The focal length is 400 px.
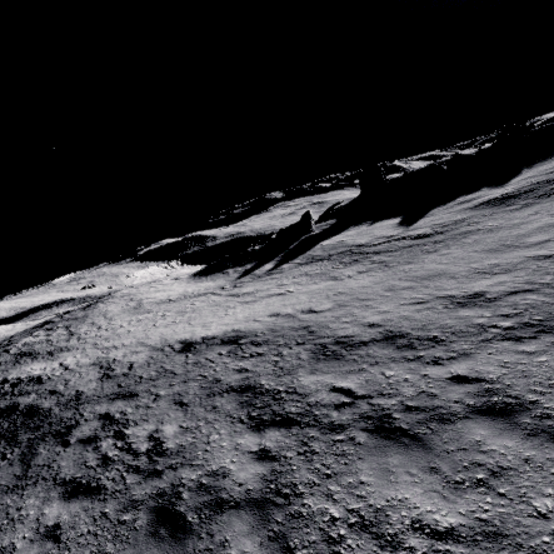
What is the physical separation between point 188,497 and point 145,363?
8179 millimetres

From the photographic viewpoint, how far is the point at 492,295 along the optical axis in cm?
1186

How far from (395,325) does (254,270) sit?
64.7 ft

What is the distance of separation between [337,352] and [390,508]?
216 inches

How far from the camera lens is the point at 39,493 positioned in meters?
8.26

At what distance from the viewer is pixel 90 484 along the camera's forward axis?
26.6ft

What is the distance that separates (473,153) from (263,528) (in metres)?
47.3

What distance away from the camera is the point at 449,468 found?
19.8 ft

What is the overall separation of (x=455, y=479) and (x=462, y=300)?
7.27 metres

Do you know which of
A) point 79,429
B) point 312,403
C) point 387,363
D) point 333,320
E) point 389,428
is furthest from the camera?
point 333,320

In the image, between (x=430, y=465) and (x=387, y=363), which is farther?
(x=387, y=363)

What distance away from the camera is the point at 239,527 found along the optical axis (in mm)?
6068

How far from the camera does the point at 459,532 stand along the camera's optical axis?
198 inches

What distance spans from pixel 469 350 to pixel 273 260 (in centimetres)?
2388

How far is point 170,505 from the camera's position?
272 inches

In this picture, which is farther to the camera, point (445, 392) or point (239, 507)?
point (445, 392)

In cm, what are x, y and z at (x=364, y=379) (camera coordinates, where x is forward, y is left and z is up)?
(917, -194, -233)

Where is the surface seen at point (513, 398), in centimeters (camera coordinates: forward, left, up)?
(709, -398, -207)

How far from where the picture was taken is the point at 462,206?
94.2ft

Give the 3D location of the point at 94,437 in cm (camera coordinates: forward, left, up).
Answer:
(997, 474, -416)

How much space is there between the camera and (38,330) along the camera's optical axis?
25914 mm

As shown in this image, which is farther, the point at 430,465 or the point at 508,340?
the point at 508,340

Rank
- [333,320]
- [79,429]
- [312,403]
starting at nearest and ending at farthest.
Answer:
1. [312,403]
2. [79,429]
3. [333,320]
